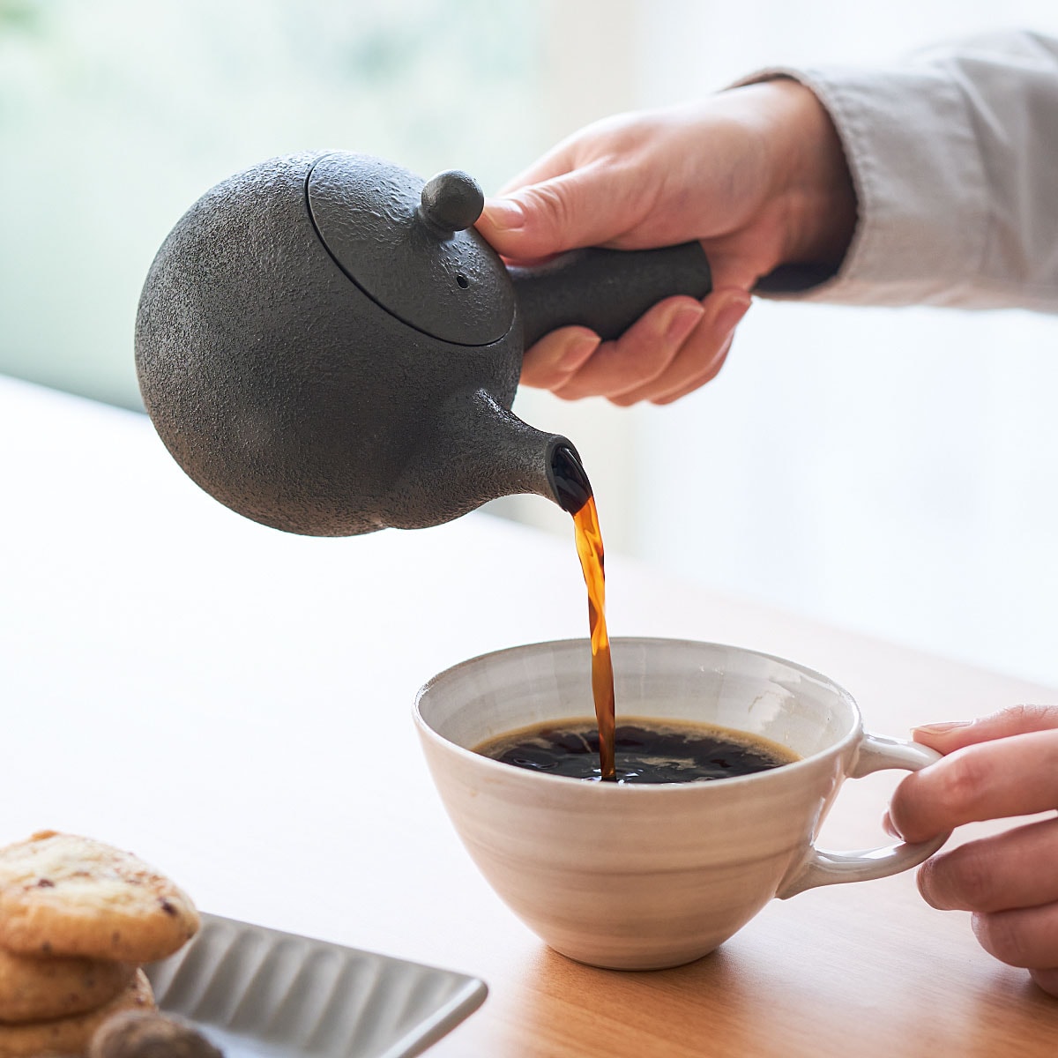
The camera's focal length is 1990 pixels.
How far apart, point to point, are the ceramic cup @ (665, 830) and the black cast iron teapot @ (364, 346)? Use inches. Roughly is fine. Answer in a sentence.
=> The actual distance between the ceramic cup @ (665, 830) and the black cast iron teapot @ (364, 346) is close to 6 inches.
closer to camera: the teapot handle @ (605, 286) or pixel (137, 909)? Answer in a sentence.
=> Looking at the teapot handle @ (605, 286) and pixel (137, 909), what sits nearer the lens is pixel (137, 909).
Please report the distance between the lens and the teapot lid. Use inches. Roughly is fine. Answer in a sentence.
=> The photo places the teapot lid at a depth of 22 inches.
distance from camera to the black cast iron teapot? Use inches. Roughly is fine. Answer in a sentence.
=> Seen from the camera, the black cast iron teapot lies at a depth of 21 inches.
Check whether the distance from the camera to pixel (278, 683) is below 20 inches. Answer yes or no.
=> no
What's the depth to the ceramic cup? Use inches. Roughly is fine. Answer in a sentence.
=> Looking through the camera, the ceramic cup is about 19 inches away.
